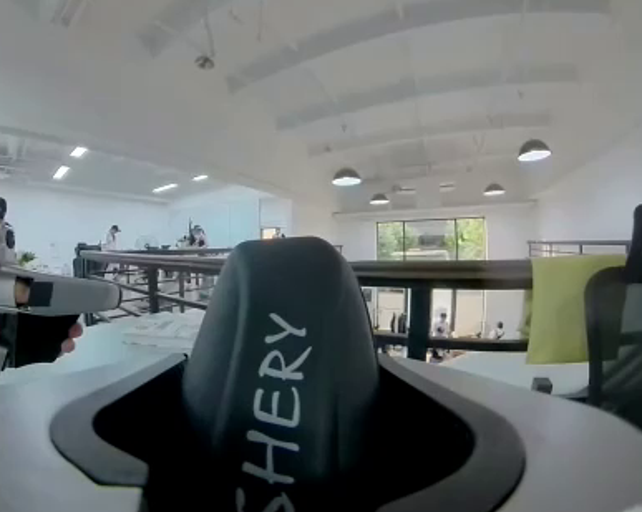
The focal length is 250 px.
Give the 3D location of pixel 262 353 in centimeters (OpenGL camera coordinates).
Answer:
(-1.8, -3.2, -7.7)

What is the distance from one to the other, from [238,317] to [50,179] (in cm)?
758.1

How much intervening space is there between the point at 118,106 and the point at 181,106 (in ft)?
3.028

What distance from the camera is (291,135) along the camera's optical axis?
480.1cm

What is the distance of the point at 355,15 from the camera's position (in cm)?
223.2

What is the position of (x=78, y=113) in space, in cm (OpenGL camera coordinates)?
(-270.5, 160.5, -177.6)

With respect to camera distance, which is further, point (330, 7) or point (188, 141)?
point (188, 141)

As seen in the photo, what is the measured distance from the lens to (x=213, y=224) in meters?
5.778

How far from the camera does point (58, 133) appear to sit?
5.482 ft

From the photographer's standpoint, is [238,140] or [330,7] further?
[238,140]

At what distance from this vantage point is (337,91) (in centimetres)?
370.9

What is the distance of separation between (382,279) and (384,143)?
15.924 ft

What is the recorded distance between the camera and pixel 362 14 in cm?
221.1

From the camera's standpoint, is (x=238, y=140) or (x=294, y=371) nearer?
(x=294, y=371)

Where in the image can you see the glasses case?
[281, 353]

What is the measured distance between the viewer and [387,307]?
6.645 metres

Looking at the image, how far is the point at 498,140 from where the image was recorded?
4.414m

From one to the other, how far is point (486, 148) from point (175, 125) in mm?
5997
